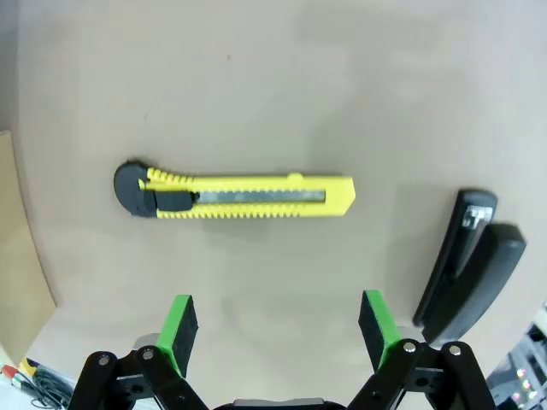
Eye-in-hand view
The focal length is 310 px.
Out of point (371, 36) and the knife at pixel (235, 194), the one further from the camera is the knife at pixel (235, 194).
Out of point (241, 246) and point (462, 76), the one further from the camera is point (241, 246).
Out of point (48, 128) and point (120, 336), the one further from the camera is point (120, 336).
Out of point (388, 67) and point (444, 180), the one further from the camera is point (444, 180).
